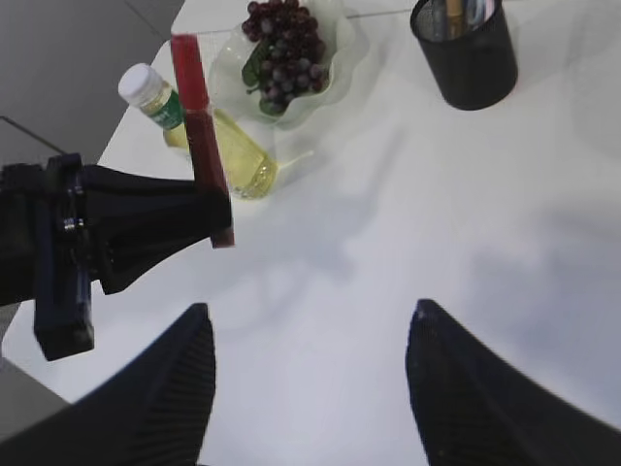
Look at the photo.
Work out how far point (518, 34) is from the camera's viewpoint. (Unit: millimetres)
513 millimetres
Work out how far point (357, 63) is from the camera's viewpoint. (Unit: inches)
24.2 inches
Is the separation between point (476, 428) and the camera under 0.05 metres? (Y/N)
N
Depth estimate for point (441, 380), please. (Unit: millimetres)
95 millimetres
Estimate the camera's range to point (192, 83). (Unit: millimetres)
204 millimetres
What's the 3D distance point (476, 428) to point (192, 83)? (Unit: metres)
0.174 metres
